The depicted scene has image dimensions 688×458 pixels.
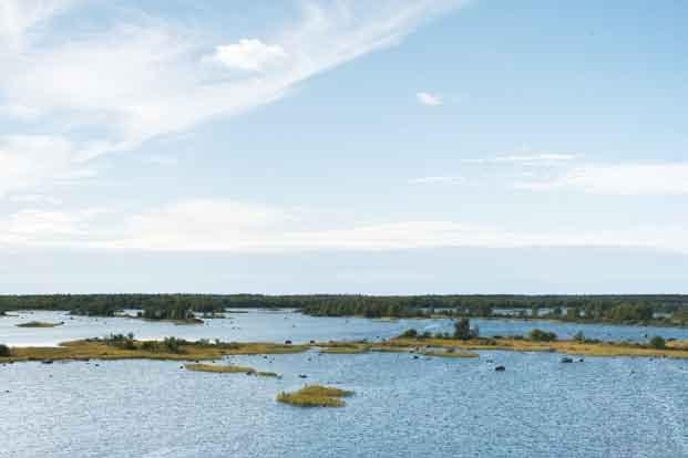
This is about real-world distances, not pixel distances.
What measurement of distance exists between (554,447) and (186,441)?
3818cm

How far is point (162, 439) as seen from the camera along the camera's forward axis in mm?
78125

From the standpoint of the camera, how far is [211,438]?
3115 inches

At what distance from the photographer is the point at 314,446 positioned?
75.6 meters

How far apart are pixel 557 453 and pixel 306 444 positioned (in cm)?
2543

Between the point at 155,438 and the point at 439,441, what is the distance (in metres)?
29.9

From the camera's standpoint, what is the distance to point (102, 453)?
7219 centimetres

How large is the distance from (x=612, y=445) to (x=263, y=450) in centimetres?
3691

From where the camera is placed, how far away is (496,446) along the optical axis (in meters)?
77.7

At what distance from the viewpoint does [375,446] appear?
7631 cm

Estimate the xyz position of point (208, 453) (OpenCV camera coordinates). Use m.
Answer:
(-13.09, 21.73, 72.50)

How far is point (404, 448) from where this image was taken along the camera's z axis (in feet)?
249

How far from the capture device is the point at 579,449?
77.1m

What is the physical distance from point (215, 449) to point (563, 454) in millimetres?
34707

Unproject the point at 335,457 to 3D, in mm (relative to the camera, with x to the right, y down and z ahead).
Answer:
(-847, 21853, 71500)

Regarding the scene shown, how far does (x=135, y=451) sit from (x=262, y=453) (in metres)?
12.2

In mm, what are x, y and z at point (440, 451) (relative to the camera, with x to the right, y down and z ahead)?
(9601, 22237, 74562)

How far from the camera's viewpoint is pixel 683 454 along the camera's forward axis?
75.9m
